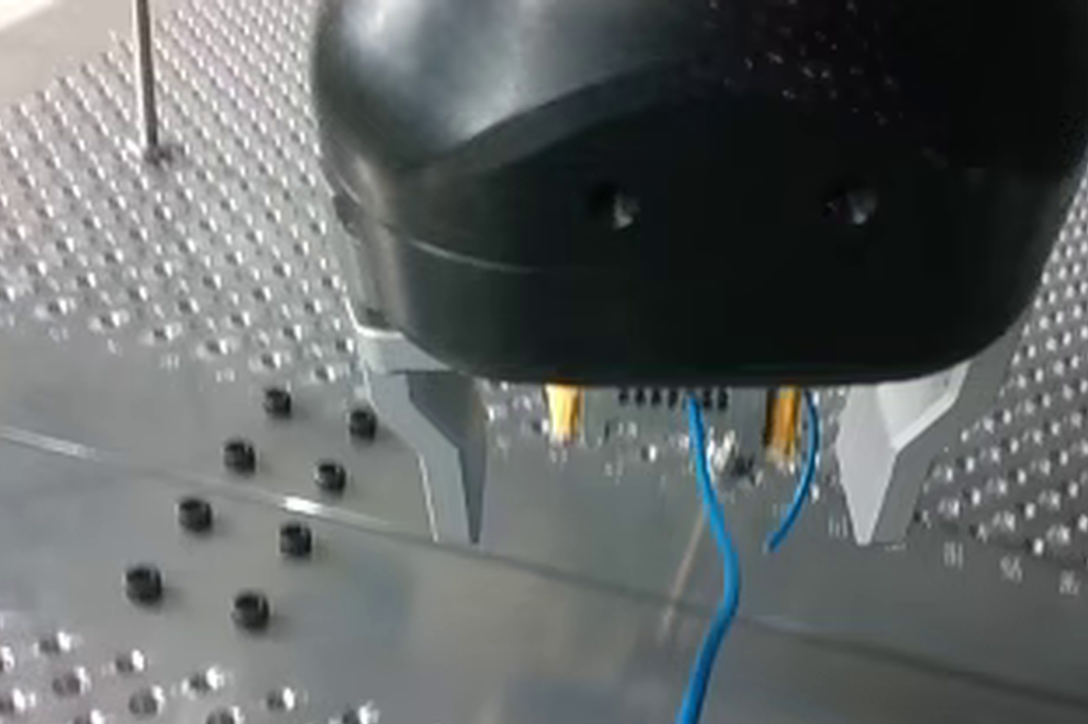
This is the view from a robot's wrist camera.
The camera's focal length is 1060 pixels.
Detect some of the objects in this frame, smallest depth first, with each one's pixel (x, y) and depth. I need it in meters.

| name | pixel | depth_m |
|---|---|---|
| black screw | [250, 610] | 0.288 |
| black screw | [145, 585] | 0.288 |
| black screw | [295, 540] | 0.310 |
| black screw | [194, 515] | 0.312 |
| black screw | [239, 456] | 0.335 |
| black screw | [330, 473] | 0.340 |
| black screw | [362, 424] | 0.358 |
| black screw | [278, 400] | 0.364 |
| thin metal rod | [148, 103] | 0.475 |

